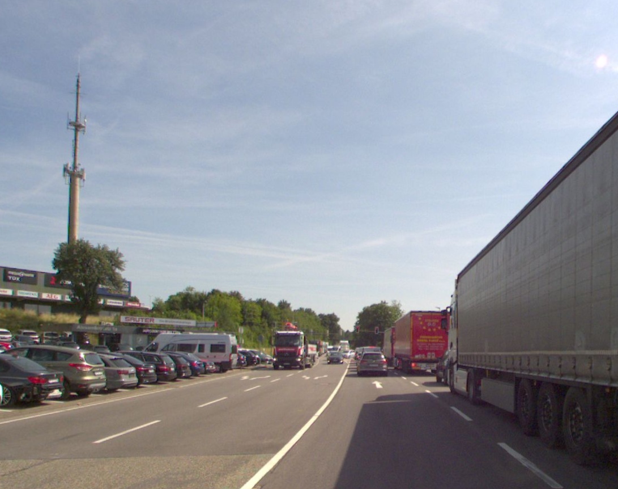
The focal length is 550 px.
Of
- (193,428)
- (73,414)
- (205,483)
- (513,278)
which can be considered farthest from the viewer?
(73,414)

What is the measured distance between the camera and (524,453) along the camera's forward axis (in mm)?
7211

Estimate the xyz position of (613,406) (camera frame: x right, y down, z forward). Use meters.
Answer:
(3.67, 1.87, 5.95)

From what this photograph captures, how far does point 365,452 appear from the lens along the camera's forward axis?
7860 mm

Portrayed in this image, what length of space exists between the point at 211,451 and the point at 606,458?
5875 millimetres

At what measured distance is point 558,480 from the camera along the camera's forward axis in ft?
18.5

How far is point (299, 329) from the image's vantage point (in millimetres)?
46873

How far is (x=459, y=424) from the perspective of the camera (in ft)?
34.5

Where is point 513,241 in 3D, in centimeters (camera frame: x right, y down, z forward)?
(396, -7, 1029)

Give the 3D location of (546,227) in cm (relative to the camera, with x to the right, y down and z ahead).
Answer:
(364, -28, 812)

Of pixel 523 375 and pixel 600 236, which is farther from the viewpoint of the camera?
pixel 523 375

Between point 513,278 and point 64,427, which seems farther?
point 64,427

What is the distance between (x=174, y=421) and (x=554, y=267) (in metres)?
9.18

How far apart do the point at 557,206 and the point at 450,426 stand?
4.97 m

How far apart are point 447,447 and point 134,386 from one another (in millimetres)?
16868

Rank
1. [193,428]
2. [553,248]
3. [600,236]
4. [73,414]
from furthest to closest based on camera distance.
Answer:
[73,414], [193,428], [553,248], [600,236]

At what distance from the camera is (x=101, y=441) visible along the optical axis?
1019 centimetres

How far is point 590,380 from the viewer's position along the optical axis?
5.95 meters

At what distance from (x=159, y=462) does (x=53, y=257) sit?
83870 mm

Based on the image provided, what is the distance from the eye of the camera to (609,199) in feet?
18.6

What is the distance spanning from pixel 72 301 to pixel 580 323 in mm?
86967

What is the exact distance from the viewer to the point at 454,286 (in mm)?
17760

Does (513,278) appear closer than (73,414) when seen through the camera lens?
Yes
